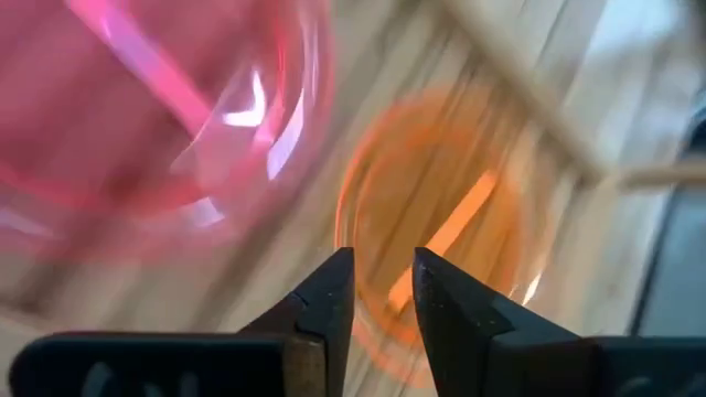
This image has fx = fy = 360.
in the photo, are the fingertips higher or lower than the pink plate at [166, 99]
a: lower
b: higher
a: lower
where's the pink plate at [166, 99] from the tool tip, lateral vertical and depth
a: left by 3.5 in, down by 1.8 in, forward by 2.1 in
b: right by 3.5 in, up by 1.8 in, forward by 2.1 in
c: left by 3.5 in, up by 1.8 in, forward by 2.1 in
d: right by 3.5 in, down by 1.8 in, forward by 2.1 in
c: left by 3.5 in, up by 1.8 in, forward by 2.1 in
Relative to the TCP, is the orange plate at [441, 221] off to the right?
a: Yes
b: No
a: Yes
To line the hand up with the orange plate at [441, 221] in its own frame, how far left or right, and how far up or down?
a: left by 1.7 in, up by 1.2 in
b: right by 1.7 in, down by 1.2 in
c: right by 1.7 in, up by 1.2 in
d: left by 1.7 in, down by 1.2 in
b: right by 1.7 in, down by 1.2 in
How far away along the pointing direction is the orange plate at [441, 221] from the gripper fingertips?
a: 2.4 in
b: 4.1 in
b: 4.1 in
